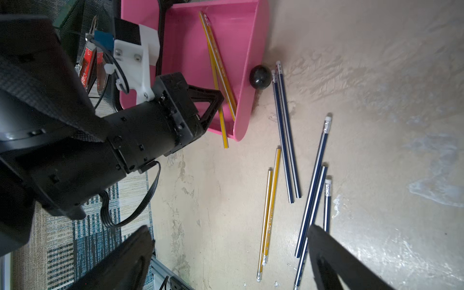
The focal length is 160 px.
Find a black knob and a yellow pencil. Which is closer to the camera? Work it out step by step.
Black knob: pixel (260, 75), depth ≈ 21.8 cm
Yellow pencil: pixel (278, 151), depth ≈ 25.6 cm
Compare the depths: 21.8 < 25.6
Closer: black knob
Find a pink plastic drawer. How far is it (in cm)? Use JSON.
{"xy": [239, 18], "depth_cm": 26.0}
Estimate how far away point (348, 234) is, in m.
0.195
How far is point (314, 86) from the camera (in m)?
0.218
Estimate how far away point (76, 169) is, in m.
0.124
